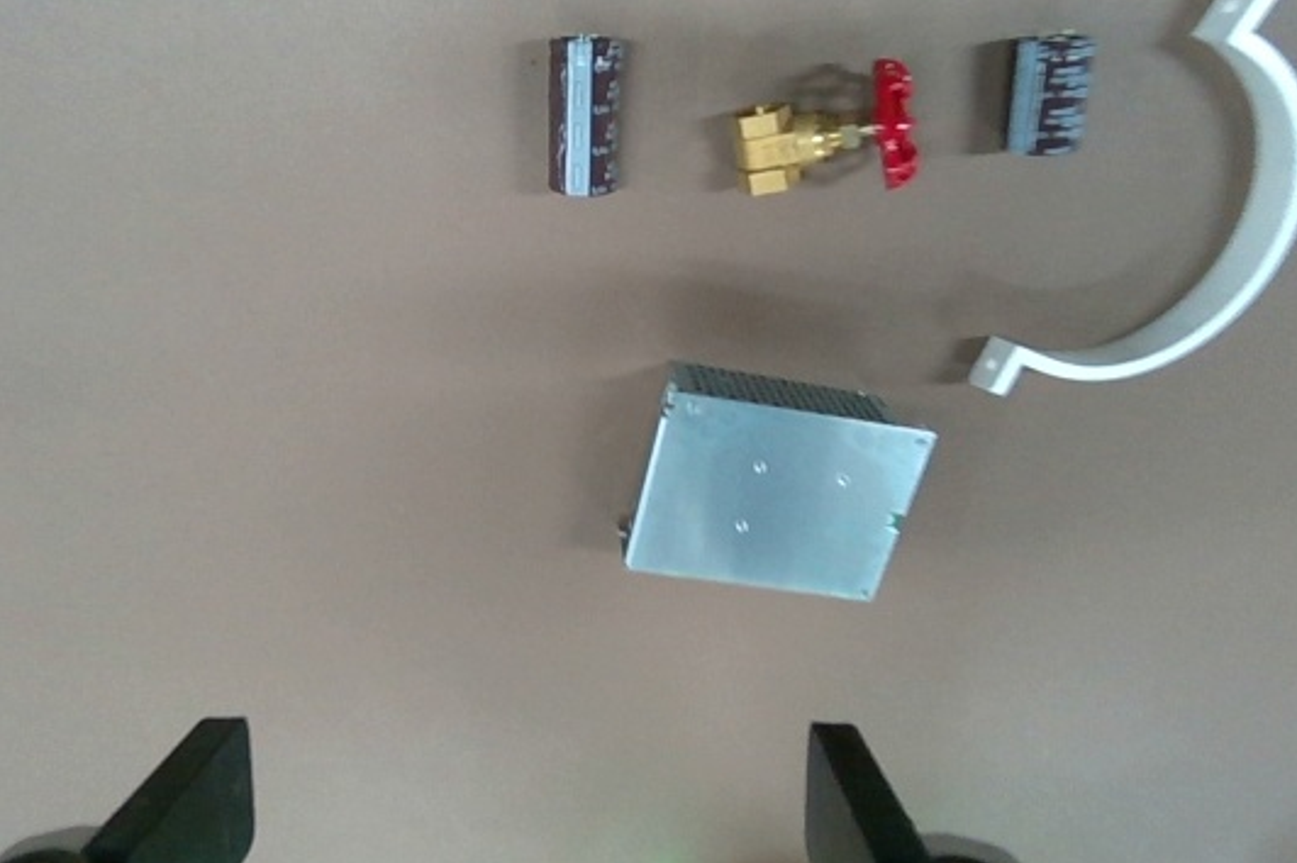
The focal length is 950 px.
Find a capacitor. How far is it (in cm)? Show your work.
Position in the image: (586, 115)
Edge pixels: (587, 35), (587, 196)
Size in pixels = 196 − 35 = 161 px
Real size ≈ 6.2 cm
Distance = focal length × real size / size in pixels = 950 × 6.2 / 161 = 36.6 cm
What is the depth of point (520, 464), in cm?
47.8
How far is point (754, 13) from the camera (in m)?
0.394
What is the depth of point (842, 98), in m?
0.411
